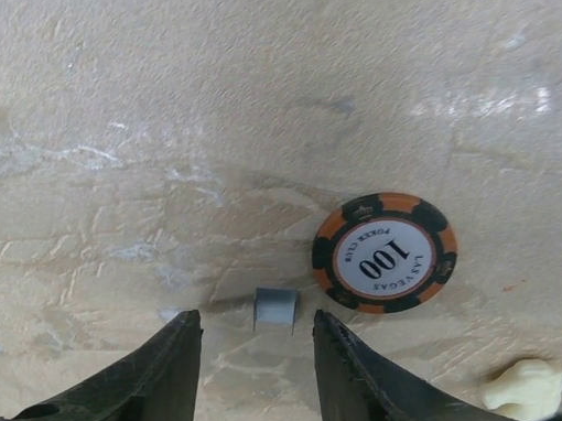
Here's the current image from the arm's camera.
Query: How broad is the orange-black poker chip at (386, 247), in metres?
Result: 0.039 metres.
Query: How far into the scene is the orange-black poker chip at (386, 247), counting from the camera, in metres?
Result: 0.132 metres.
